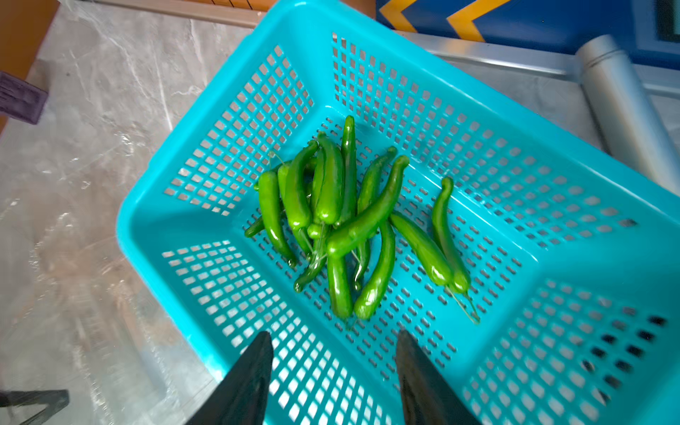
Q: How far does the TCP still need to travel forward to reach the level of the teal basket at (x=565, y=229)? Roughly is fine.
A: Approx. 0.10 m
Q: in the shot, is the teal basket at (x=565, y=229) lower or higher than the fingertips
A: Higher
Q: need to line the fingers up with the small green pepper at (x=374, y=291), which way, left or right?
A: Right
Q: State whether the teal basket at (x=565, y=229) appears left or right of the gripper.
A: Right
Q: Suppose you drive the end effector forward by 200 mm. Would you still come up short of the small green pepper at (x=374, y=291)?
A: Nope
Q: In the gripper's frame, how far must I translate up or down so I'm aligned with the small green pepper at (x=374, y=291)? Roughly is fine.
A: Down by 0.08 m
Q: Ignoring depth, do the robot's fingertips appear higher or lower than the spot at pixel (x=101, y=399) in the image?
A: Higher
